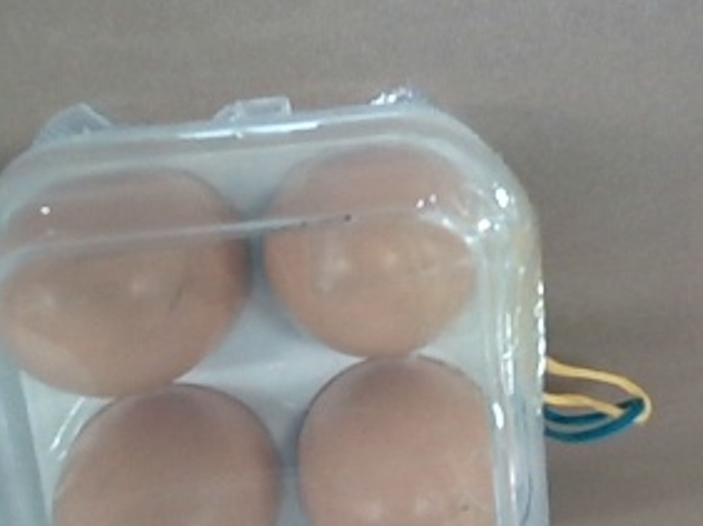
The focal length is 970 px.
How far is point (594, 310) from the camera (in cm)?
23.9
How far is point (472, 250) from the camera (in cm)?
17.7
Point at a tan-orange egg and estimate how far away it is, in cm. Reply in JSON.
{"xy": [108, 320], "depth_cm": 16.5}
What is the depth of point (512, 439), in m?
0.202
